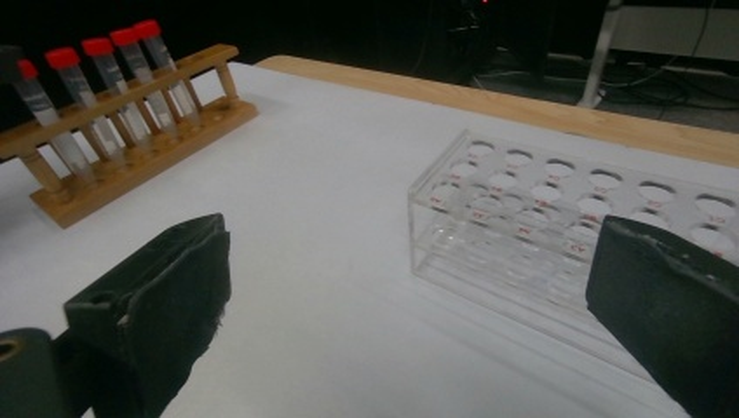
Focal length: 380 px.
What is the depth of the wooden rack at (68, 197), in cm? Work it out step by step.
Real size ≈ 21.8 cm
Opposite edges: (37, 178), (237, 96)
Size in the image = sqrt((237 - 37)^2 + (178 - 96)^2) = 216 px
Depth = focal length * real size / size in the image = 380 * 21.8 / 216 = 38.4 cm
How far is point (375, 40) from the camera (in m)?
1.55
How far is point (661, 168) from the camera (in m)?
0.31
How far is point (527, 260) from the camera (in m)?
0.23
